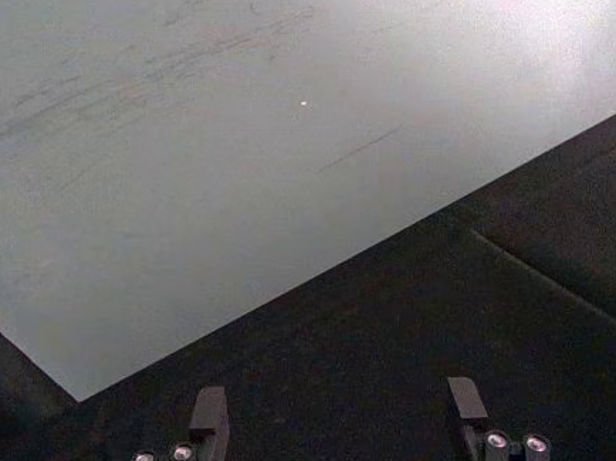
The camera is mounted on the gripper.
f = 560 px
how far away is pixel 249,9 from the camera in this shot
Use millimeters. 617
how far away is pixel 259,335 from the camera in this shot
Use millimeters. 401
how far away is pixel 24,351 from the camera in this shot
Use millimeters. 690
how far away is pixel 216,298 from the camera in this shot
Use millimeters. 744
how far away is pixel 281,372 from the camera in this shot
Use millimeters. 361
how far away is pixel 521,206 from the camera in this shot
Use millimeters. 403
